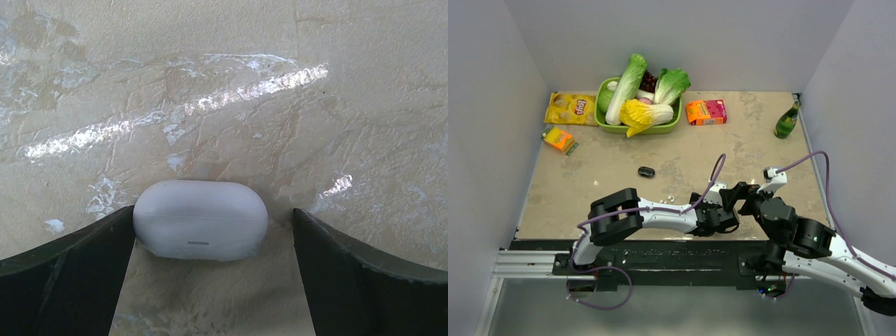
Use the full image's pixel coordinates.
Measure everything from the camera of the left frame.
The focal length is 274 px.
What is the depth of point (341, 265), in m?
0.086
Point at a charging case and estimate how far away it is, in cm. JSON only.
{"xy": [200, 228], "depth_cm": 12.9}
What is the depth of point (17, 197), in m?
0.150
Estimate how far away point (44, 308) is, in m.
0.073
